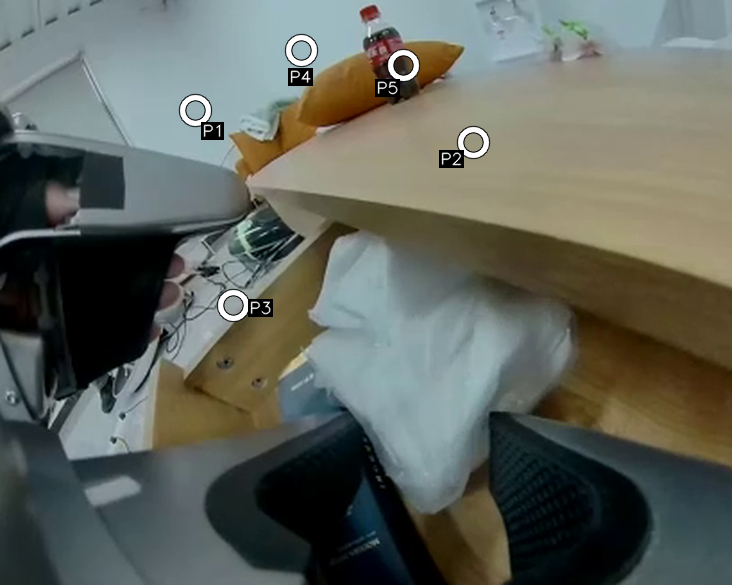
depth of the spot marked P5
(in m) It's 0.33 m away.
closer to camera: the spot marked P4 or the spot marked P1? The spot marked P4 is closer to the camera.
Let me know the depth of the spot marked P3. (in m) The spot marked P3 sits about 1.30 m away.
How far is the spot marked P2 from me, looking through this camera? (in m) Its depth is about 0.08 m.
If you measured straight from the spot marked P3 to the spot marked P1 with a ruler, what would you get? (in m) Close to 2.39 m.
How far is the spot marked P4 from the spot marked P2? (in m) About 2.42 m.
